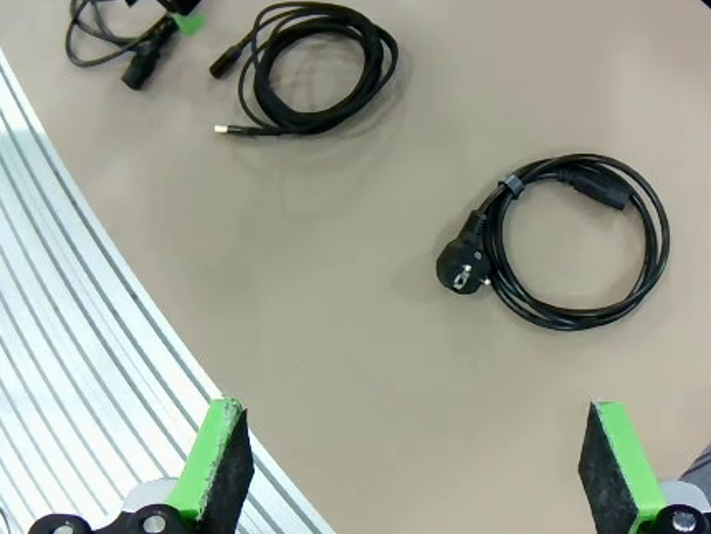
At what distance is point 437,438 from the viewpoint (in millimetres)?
436

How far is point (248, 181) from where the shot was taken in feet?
1.64

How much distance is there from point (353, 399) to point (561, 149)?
0.880ft

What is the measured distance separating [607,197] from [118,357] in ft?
1.72

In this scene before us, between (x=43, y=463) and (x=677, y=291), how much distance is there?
680 mm

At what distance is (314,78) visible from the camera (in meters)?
0.52

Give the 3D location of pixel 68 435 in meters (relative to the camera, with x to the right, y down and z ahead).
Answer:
(-0.329, 0.191, 0.613)

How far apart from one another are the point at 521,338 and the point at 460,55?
256 millimetres

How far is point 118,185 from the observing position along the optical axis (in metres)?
0.51

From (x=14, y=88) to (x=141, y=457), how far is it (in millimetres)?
545

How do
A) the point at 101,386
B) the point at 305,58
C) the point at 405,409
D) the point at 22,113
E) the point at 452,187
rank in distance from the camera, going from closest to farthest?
the point at 405,409, the point at 452,187, the point at 305,58, the point at 101,386, the point at 22,113

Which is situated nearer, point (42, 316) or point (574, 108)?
point (574, 108)

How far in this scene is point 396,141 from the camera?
49.7 centimetres

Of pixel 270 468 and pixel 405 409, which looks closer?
pixel 405 409

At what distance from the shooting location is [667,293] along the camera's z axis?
1.456 ft

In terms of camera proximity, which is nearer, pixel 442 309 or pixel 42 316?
pixel 442 309

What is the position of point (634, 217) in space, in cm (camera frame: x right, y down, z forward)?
(23.1, -4.1, 46.1)

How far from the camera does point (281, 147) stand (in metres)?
0.51

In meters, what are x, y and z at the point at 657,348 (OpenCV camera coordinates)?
(0.240, 0.066, 0.435)

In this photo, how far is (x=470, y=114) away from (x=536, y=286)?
15.8 cm

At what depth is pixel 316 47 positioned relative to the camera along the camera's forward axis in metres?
0.53

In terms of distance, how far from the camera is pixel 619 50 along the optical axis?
19.66 inches

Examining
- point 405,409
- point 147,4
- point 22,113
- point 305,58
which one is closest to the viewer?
point 405,409
